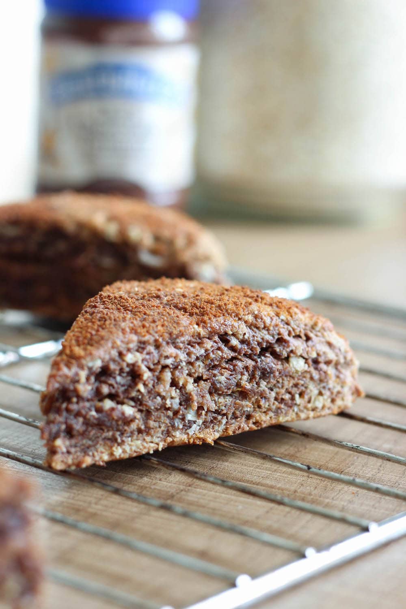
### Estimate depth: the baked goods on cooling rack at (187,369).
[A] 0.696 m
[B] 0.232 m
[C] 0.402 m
[C]

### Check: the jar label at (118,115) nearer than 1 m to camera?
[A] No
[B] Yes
[B]

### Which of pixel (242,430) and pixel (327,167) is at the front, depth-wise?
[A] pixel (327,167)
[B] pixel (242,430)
[B]

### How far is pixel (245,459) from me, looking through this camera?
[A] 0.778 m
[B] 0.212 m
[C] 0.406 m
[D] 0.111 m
[C]

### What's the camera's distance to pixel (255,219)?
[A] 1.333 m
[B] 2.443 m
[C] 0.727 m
[C]

